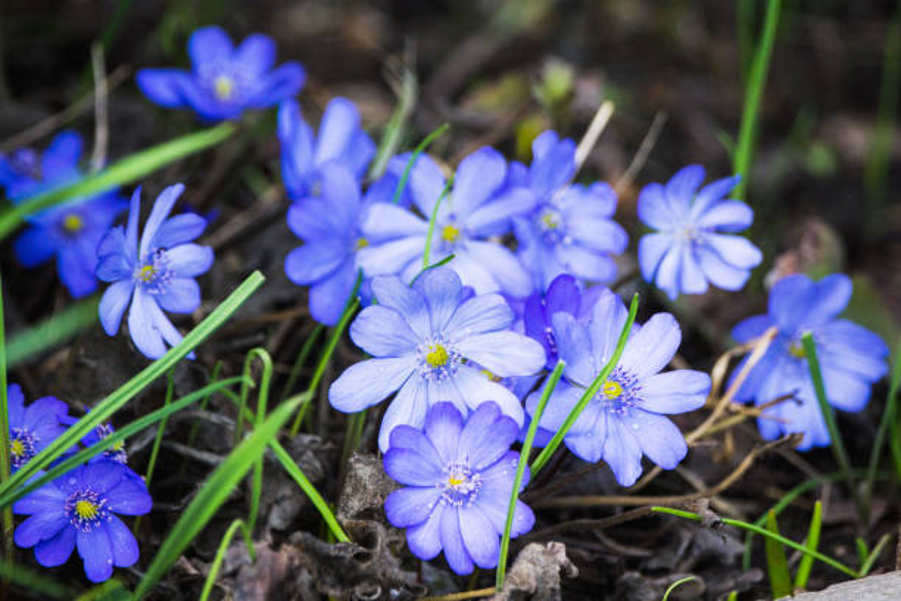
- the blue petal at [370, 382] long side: 1.2 centimeters.
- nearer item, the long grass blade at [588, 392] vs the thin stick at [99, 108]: The long grass blade.
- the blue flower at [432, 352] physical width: 2.7 centimeters.
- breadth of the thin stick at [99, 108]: 0.2 centimeters.
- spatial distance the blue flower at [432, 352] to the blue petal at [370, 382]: 0.9 centimeters.
